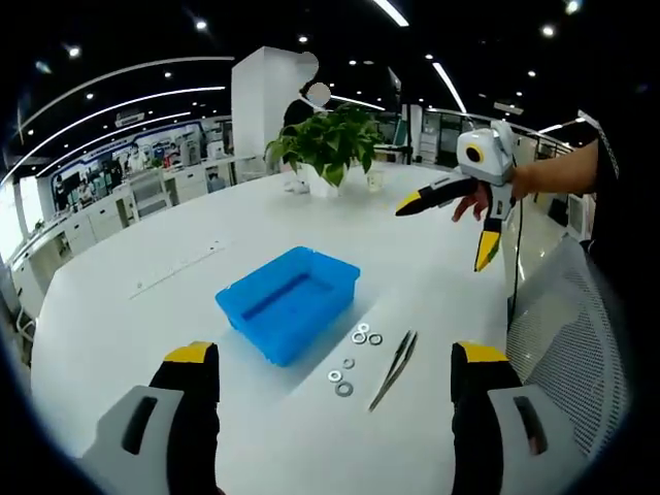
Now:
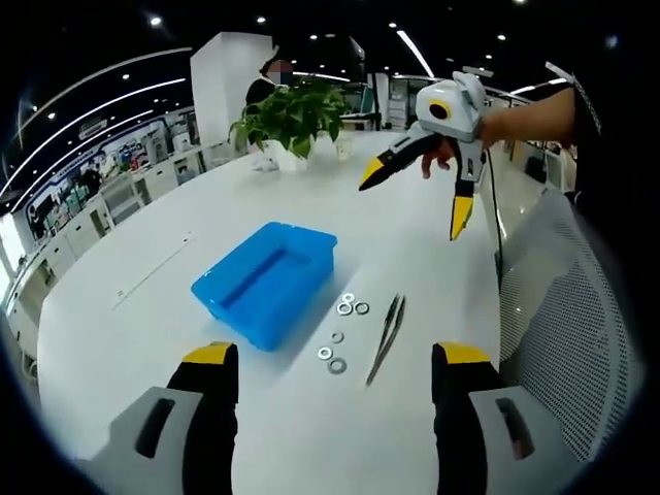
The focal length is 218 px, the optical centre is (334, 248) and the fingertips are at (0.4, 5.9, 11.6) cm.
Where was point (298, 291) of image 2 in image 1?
[318, 316]
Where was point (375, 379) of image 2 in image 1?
[379, 404]
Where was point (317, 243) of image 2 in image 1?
[340, 273]
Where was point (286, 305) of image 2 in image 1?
[305, 327]
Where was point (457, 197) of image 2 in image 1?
[485, 232]
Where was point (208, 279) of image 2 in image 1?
[233, 291]
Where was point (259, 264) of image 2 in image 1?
[282, 284]
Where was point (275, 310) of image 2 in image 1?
[295, 331]
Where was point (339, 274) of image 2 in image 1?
[358, 305]
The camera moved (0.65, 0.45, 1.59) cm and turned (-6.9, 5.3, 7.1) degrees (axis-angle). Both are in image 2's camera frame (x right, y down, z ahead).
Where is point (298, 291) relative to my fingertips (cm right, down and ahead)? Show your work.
In image 1: (318, 316)
Lens distortion: small
Corrected for the turn = (318, 316) rotated by (6.9, -5.3, -7.1) degrees = (305, 291)
Parallax in x = 305 − 298 = 7 px, too small to triangulate
Depth ≈ 23.3 cm
Right of the camera = (x − centre x) × depth ÷ focal length = (298 − 334) × 23.3 ÷ 218 = -3.8 cm
Down from the camera = (y − centre y) × depth ÷ focal length = (291 − 248) × 23.3 ÷ 218 = 4.6 cm
From the fingertips = (right, down, depth) − fingertips = (-3.8, 4.6, 23.3) − (0.4, 5.9, 11.6) = (-4.2, -1.3, 11.7) cm
Between the fingers? no
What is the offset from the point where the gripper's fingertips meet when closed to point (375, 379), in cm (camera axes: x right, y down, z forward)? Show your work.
In image 1: (379, 404)
Lens distortion: too large to triangulate
Depth ≈ 18.1 cm
Right of the camera ≈ 3.9 cm
Down from the camera ≈ 12.6 cm
From the fingertips = (right, down, depth) − fingertips = (3.9, 12.6, 18.1) − (0.4, 5.9, 11.6) = (3.5, 6.7, 6.5) cm
Between the fingers? no
